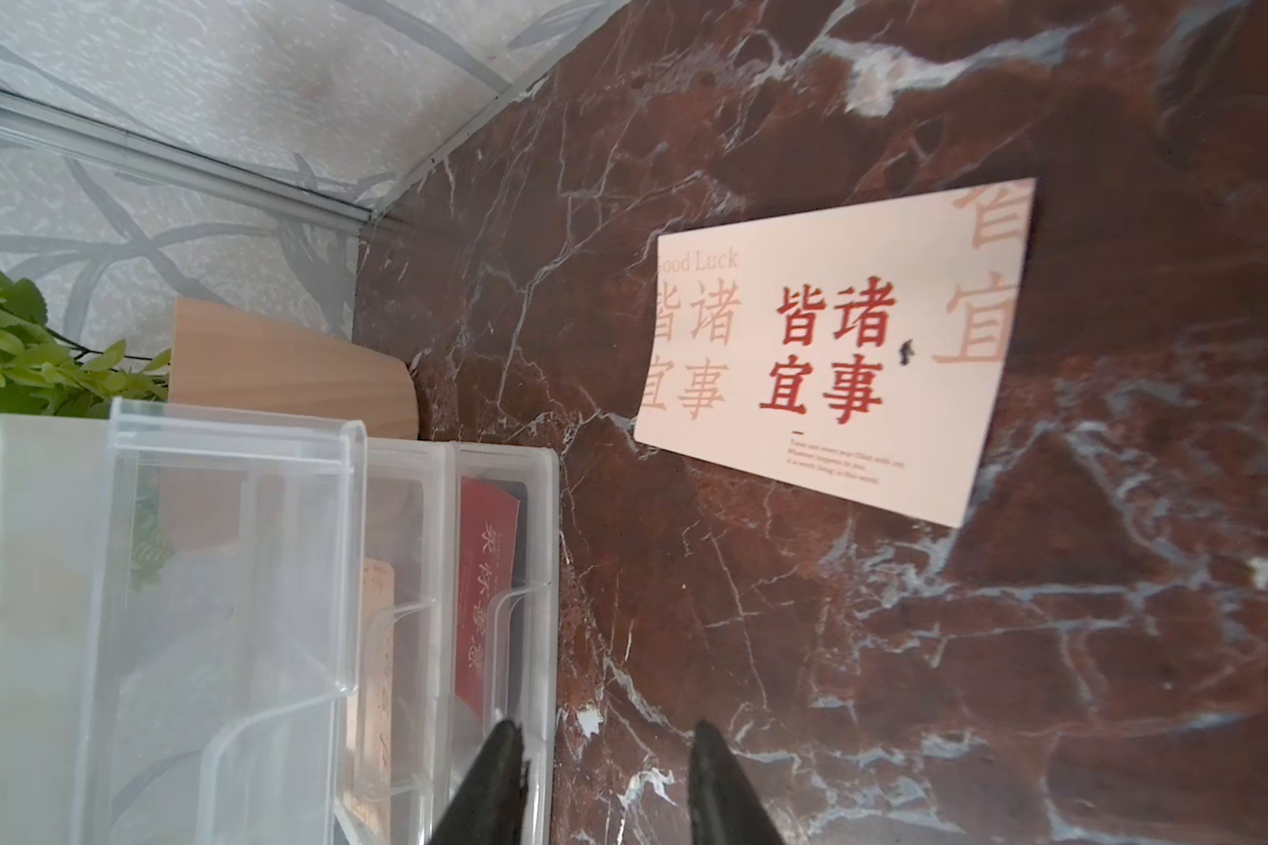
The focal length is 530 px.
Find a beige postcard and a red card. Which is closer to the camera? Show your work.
Beige postcard: at (835, 321), depth: about 19.3 cm
Red card: at (476, 548), depth: about 30.1 cm
Depths: 19.3 < 30.1
Answer: beige postcard
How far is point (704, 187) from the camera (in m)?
0.245
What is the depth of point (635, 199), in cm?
28.2
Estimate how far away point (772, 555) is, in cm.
20.7
